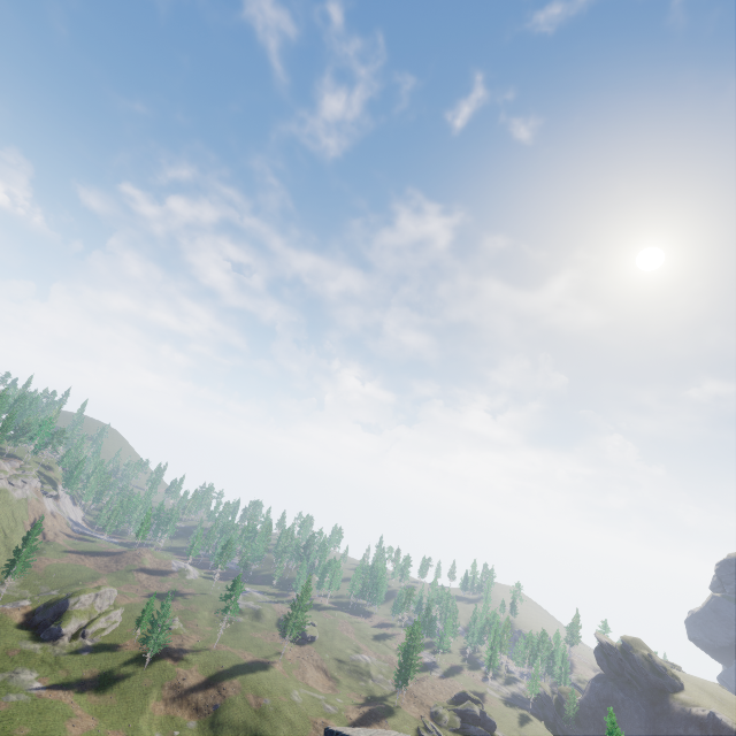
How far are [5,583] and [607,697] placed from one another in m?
120

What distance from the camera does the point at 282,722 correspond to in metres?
54.5

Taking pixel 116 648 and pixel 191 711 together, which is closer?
pixel 191 711

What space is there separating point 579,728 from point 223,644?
7502 cm

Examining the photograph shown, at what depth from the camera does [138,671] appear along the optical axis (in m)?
55.4

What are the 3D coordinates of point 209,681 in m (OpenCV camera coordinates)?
(-25.43, 50.40, 59.19)

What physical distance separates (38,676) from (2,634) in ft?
35.6

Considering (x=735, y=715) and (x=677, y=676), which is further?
(x=677, y=676)

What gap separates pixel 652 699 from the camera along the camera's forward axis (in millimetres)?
73000

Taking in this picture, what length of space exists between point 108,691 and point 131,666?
5171 mm

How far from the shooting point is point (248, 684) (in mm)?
60219

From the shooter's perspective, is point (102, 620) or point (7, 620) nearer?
point (7, 620)

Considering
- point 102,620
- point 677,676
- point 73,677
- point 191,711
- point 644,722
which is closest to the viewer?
point 73,677

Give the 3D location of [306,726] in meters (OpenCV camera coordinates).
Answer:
(-9.26, 53.90, 55.38)

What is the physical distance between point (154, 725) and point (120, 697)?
6.10 metres

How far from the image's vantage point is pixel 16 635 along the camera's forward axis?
53844 millimetres

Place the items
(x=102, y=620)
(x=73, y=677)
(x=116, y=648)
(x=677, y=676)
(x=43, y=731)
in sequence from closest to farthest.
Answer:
(x=43, y=731)
(x=73, y=677)
(x=116, y=648)
(x=102, y=620)
(x=677, y=676)

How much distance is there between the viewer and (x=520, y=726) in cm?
7388

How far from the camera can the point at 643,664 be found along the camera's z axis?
255ft

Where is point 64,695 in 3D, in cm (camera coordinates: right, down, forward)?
(-3850, 4156, 4675)

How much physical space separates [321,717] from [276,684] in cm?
942

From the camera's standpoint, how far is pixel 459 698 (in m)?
73.3

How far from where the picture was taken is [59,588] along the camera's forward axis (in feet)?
233
